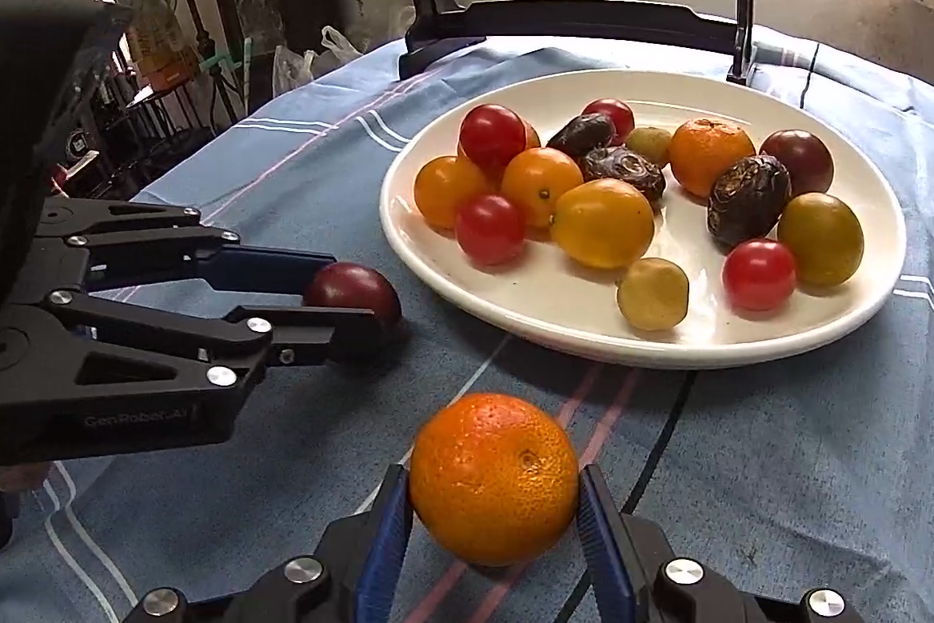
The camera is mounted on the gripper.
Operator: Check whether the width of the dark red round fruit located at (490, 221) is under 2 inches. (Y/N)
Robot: Y
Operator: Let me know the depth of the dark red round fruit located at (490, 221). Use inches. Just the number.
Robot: 7.7
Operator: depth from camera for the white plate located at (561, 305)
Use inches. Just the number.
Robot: 7.5
